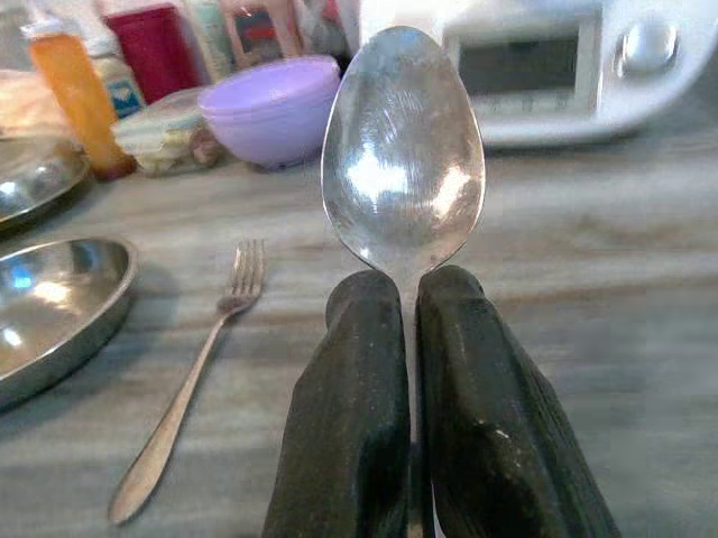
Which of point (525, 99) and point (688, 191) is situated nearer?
point (688, 191)

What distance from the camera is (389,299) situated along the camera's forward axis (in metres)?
0.083

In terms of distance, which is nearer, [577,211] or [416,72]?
[416,72]

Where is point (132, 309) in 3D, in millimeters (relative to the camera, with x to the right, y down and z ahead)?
(-150, 31, 300)

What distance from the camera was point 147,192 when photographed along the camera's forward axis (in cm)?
49.1

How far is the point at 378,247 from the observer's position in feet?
0.387

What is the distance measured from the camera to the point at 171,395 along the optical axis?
232 mm

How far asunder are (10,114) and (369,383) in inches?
25.13

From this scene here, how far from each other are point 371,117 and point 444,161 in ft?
0.073

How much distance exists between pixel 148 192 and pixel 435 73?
44.9 cm

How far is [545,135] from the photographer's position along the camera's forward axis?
1.183 feet

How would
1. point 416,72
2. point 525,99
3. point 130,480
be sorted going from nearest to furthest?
1. point 416,72
2. point 130,480
3. point 525,99

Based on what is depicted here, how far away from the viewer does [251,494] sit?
0.179 metres

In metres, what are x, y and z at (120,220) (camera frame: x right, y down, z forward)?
(-0.232, -0.041, 0.438)

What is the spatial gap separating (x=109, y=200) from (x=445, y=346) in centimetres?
51.8

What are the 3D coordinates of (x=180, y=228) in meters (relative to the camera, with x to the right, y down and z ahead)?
(-0.159, -0.031, 0.402)

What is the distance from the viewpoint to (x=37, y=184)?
45.2cm

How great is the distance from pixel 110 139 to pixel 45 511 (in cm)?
44.8

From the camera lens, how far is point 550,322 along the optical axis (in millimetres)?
229

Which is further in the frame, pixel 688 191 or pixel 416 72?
pixel 688 191

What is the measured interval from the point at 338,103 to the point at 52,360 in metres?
0.206

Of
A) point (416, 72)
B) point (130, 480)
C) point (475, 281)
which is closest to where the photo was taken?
point (475, 281)

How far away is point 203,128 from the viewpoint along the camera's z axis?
0.488 meters
